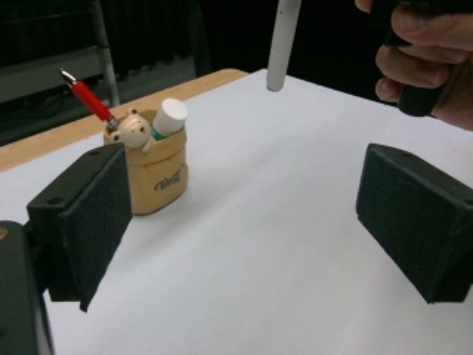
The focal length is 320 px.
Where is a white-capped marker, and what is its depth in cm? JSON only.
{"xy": [170, 117], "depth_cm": 27.9}
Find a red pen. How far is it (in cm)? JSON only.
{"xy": [86, 96], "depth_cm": 28.1}
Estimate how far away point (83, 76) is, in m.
1.721
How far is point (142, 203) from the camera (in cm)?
30.5
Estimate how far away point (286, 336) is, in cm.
22.4
